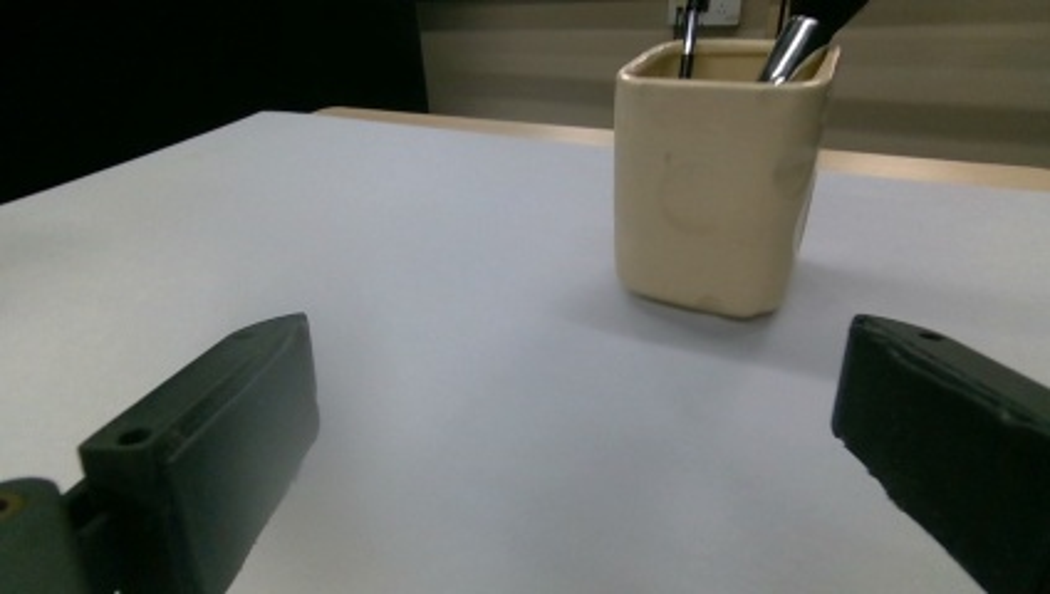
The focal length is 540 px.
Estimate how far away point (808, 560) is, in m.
0.16
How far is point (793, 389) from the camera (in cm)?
21.4
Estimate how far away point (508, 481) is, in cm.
19.2
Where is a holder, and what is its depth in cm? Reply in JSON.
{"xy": [716, 174], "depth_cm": 21.3}
